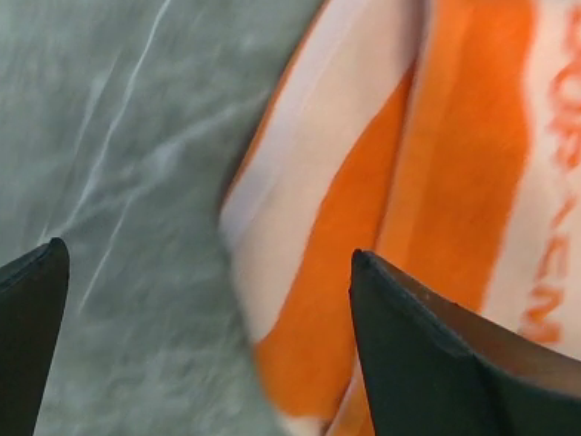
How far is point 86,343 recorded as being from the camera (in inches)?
10.31

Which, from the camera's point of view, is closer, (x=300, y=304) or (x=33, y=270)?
(x=33, y=270)

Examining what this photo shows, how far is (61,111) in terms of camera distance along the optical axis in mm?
233

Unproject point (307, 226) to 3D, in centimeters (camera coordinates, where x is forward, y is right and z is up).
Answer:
(27.8, 0.8, -0.4)

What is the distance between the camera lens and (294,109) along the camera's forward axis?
0.268 meters

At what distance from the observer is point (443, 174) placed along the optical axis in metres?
0.275

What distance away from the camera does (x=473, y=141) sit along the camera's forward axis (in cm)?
27.0

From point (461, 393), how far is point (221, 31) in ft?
0.702

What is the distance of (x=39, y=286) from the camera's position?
124 millimetres

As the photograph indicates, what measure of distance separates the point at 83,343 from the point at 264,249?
0.094 m

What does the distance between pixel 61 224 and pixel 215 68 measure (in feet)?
0.322

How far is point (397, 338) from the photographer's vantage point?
112mm

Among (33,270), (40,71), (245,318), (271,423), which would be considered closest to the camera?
(33,270)

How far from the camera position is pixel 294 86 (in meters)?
0.268

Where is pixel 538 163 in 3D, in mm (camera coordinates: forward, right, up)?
(278, 113, 25)

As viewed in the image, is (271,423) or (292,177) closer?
(292,177)

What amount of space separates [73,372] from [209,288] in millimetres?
75

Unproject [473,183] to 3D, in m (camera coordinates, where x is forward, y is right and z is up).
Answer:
(0.275, 0.083, 0.016)

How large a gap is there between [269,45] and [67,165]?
10.8 cm

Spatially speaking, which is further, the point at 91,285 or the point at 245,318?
the point at 245,318

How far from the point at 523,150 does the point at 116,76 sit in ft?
0.609

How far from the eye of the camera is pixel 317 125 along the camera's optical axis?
272 mm

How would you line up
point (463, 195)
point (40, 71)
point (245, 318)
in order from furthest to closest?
point (245, 318), point (463, 195), point (40, 71)
